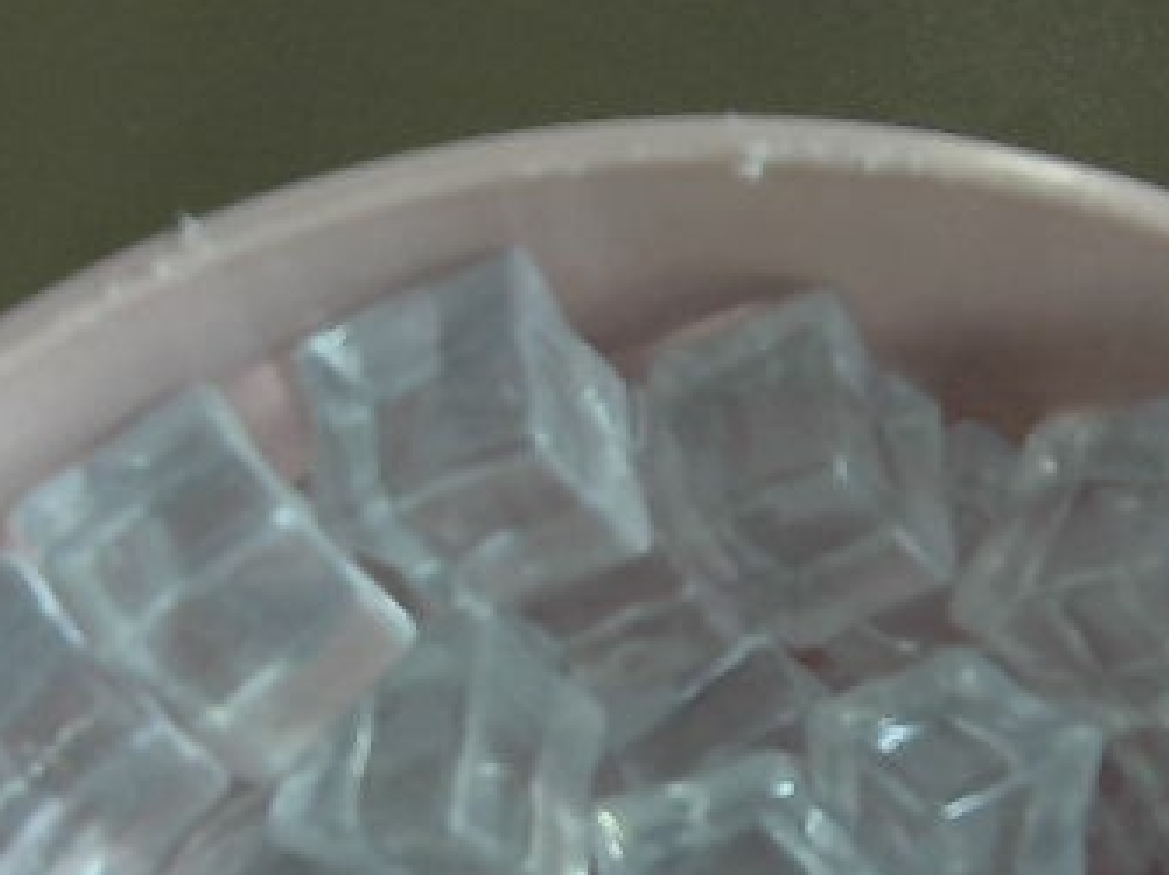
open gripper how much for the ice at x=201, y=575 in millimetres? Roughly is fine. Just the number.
20
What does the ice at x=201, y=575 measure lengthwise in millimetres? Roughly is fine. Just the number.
29
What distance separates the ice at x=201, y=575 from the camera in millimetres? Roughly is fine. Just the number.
135
